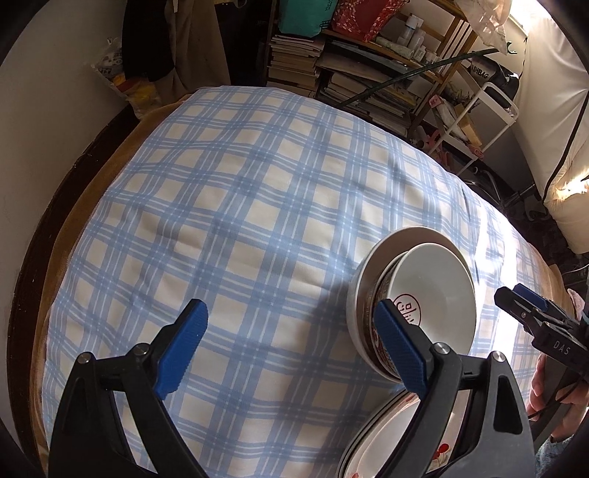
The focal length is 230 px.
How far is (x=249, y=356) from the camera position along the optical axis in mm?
171

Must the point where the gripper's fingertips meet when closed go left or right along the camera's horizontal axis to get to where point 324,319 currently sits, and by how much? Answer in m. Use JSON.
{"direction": "right", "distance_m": 0.029}

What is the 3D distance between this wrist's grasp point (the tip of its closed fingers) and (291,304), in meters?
0.07

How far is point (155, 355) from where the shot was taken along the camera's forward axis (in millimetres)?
61

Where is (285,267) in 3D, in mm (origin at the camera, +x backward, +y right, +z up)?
(-205, -6, -25)

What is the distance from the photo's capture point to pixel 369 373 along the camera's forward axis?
0.19 m

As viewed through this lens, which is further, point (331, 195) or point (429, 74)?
point (429, 74)

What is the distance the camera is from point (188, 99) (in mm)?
320

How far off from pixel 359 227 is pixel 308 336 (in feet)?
0.42

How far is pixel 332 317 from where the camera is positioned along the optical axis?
0.643 ft

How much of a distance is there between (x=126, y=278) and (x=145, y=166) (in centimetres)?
15.1

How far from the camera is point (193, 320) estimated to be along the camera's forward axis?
0.09m

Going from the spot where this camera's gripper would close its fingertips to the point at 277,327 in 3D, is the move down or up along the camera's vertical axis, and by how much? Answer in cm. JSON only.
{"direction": "down", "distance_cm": 4.0}

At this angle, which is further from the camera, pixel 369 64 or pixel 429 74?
pixel 369 64

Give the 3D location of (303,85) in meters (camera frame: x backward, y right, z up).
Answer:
(-0.767, 0.050, 0.623)

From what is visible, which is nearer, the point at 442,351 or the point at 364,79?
the point at 442,351

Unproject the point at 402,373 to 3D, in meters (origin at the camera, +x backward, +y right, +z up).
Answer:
(-0.071, 0.044, -0.053)

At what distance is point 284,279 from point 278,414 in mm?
128

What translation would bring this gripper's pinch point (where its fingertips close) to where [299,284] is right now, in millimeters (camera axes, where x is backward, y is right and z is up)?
(-70, 8, -6)

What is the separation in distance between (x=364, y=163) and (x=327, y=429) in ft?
1.04

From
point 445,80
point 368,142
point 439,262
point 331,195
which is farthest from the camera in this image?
point 445,80

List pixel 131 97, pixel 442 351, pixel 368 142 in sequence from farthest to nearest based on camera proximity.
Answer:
pixel 131 97
pixel 368 142
pixel 442 351

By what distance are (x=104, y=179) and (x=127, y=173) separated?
0.10 m

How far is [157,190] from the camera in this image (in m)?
0.23

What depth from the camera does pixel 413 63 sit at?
0.55 m

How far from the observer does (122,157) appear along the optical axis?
0.29 meters

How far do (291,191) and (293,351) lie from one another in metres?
0.16
